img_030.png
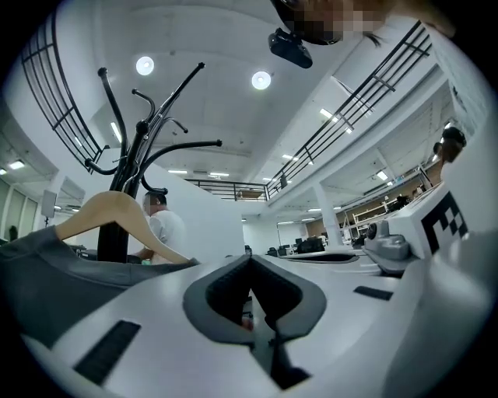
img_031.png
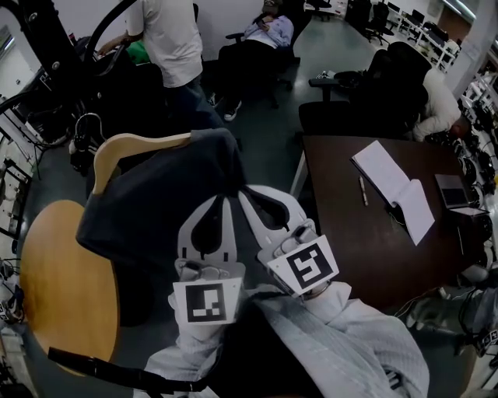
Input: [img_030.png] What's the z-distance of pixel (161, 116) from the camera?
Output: Around 0.260 m.
